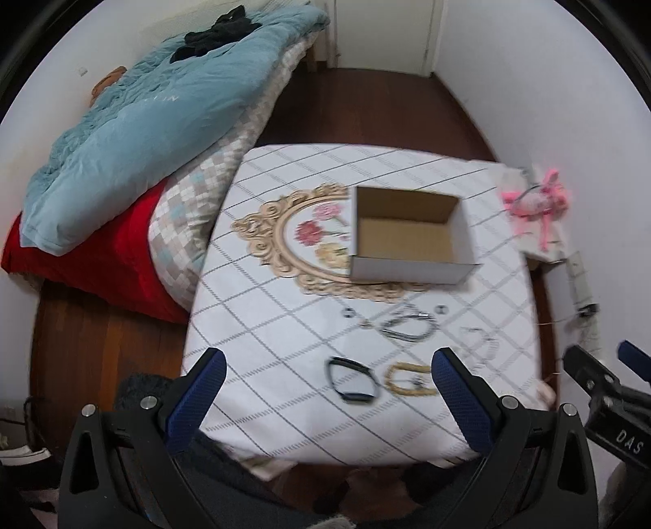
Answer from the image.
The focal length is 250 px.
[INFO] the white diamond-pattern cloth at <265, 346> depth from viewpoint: 32.2 cm
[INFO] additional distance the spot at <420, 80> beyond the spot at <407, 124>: 34.6 cm
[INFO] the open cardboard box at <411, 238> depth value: 38.4 cm
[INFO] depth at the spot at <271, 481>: 27.2 cm
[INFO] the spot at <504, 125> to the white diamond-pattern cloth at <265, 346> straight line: 143.2 cm
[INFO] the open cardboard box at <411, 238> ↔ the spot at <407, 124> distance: 124.7 cm
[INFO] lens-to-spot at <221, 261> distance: 37.6 cm
